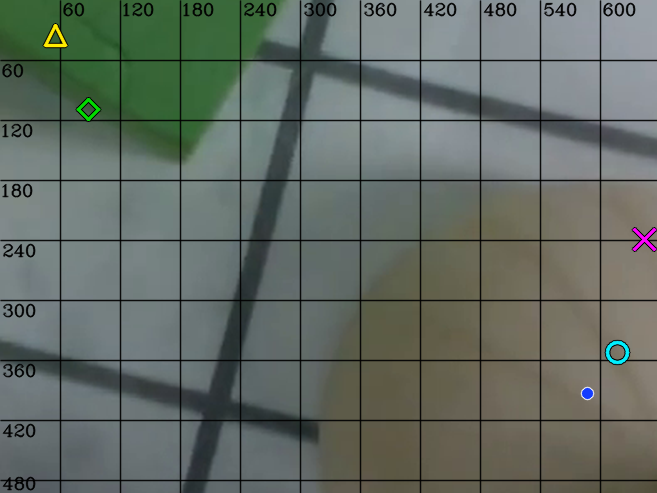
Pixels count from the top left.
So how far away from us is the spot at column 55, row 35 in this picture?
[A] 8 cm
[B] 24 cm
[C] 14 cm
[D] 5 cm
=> [C]
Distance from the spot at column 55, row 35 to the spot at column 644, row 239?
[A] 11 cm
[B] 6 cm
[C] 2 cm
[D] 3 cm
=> [B]
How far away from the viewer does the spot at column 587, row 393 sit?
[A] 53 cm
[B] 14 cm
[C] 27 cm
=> [B]
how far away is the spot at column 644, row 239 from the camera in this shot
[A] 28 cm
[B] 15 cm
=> [B]
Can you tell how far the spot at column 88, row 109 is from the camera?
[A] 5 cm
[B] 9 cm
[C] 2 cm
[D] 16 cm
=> [D]
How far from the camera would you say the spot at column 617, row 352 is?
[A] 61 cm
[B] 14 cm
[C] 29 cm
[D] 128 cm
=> [B]
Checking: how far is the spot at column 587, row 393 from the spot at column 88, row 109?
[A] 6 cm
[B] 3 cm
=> [A]
